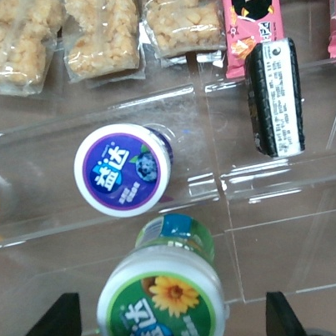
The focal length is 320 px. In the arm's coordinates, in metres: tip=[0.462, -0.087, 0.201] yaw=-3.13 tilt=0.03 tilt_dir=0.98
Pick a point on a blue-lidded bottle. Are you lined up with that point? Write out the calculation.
Blue-lidded bottle: pixel (123, 168)
Spot straight below the gripper: (176, 296)
Gap right in the image ~ -0.031 m
Gap up in the image ~ 0.058 m
Image right, in the arm's axes = (cos(yaw), sin(yaw)) = (cos(-3.13), sin(-3.13)) = (-1.000, -0.012)
Image up, in the arm's axes = (-sin(yaw), cos(yaw)) = (0.012, -1.000)
Move = gap right * image right + gap up * image up = -0.031 * (-1.000, -0.012) + 0.058 * (0.012, -1.000) = (0.032, -0.058) m
Goal = tip + move = (0.462, -0.087) + (0.032, -0.058) = (0.494, -0.145) m
Distance to move = sqrt(0.032**2 + (-0.058)**2) = 0.066 m
Lined up (within 0.02 m)? 0.066 >= 0.02, so no
